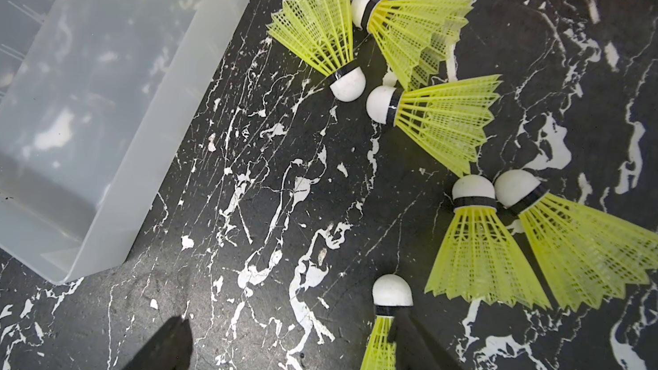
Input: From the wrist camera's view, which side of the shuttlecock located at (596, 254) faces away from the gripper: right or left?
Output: right
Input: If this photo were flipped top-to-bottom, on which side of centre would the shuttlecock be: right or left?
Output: right
